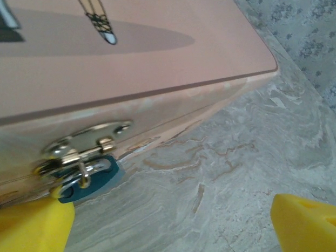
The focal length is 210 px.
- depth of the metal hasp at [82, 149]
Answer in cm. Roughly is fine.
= 6
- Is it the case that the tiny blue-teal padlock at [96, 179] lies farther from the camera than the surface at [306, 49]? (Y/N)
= N.
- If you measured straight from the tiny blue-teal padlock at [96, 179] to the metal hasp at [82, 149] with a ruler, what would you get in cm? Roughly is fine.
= 2
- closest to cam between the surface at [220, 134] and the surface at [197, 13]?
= surface at [197, 13]
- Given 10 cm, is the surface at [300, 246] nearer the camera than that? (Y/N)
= Y.
